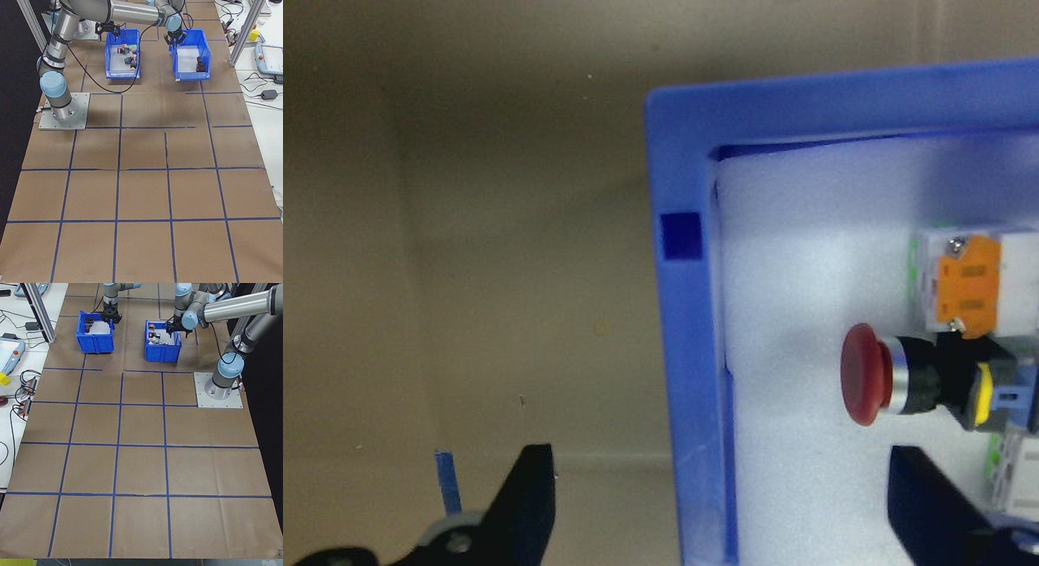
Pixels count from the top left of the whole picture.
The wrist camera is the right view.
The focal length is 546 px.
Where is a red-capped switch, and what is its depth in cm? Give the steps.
Pixel: (867, 375)
Opposite edges: (864, 323), (864, 425)
Apparent size = 425 - 323 = 102 px
True size: about 3.8 cm
Distance = focal length * true size / apparent size = 546 * 3.8 / 102 = 20.3 cm
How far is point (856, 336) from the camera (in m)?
0.207
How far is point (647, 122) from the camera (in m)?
0.110
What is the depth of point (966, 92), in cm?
10.3
